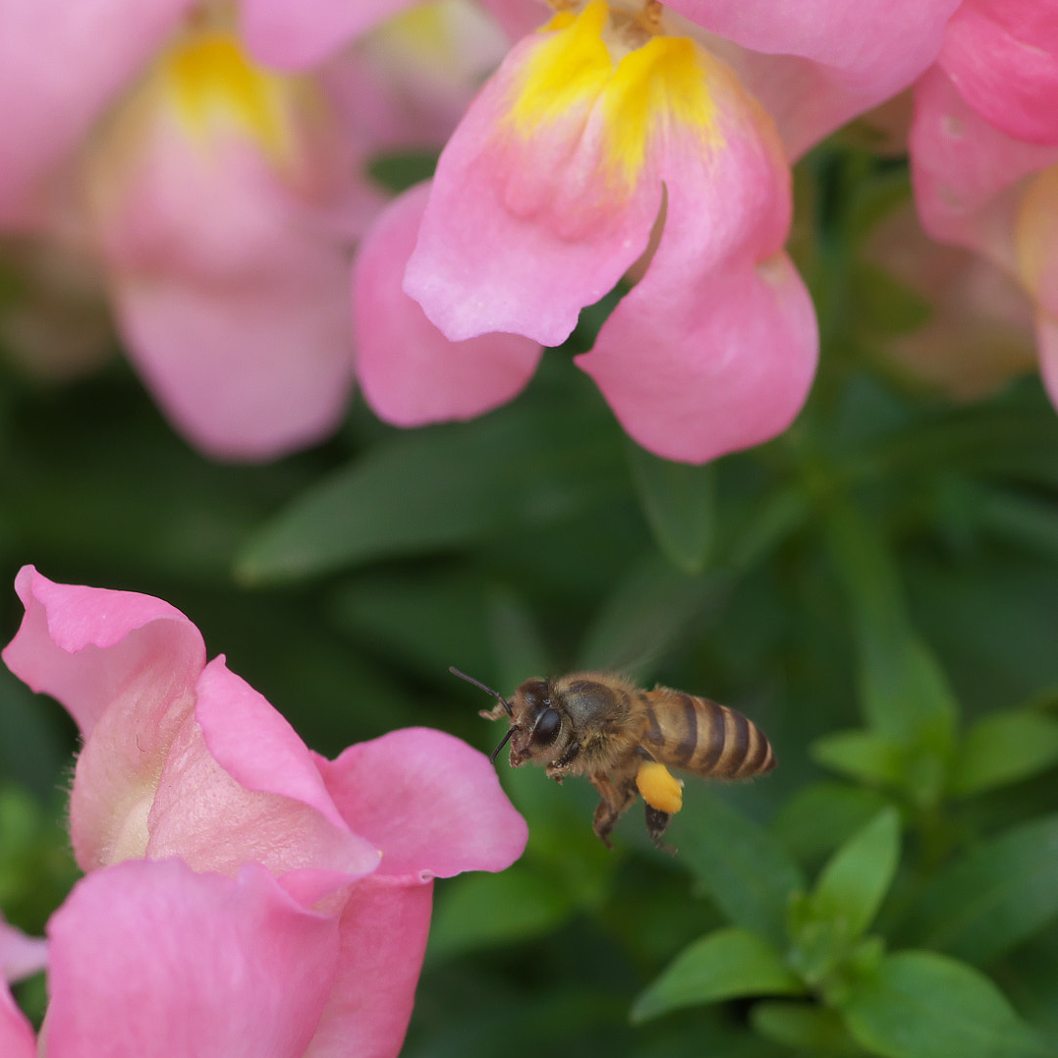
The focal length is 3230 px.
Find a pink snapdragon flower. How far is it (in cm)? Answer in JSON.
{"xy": [248, 834], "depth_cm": 11.9}
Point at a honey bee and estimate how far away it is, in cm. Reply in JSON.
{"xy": [624, 742], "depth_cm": 14.2}
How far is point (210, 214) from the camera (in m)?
0.176
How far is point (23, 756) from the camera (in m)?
0.188
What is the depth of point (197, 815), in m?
0.120
